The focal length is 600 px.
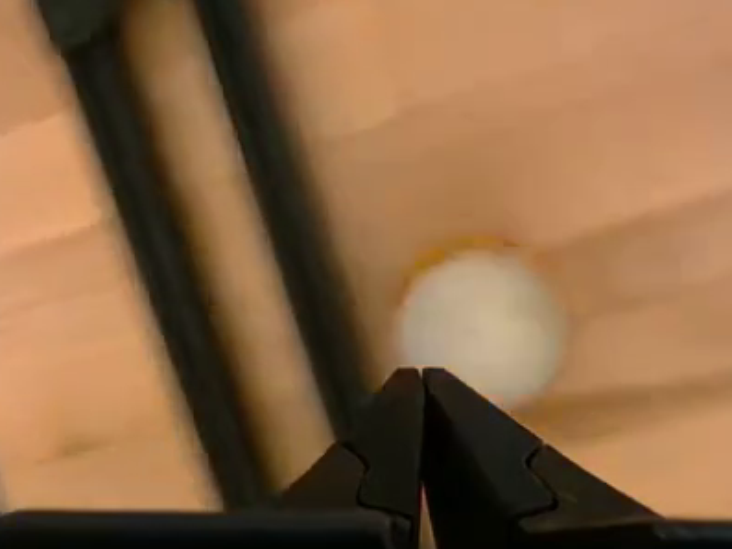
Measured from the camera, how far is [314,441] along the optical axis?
9.81 inches

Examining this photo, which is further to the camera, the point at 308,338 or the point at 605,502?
the point at 308,338

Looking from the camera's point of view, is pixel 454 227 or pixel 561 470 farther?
pixel 454 227

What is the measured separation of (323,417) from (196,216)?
0.098 m

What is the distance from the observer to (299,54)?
0.236 m

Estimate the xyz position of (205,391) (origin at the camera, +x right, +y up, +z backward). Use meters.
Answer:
(-0.067, -0.049, -0.247)

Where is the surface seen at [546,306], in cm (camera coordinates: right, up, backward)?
(7.1, -1.3, -23.4)

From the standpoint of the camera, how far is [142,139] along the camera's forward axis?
0.792 ft

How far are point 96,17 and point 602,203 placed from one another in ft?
0.679

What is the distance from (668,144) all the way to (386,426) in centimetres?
19.2

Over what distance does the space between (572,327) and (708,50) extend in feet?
0.365

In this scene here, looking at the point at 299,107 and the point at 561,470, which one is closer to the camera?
the point at 561,470

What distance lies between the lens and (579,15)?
0.221m

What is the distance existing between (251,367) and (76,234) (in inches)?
3.61

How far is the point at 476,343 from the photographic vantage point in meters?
0.237

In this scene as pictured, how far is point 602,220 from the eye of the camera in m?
0.228

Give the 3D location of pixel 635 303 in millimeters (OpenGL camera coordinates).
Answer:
(103, -11, -229)

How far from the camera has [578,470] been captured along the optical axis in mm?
68

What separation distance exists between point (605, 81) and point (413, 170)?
77 mm

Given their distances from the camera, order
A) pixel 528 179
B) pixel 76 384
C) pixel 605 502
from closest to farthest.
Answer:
pixel 605 502 → pixel 528 179 → pixel 76 384

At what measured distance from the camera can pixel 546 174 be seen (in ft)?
0.750

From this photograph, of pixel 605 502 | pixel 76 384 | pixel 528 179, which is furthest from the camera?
pixel 76 384

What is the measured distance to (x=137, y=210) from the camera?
0.243 m
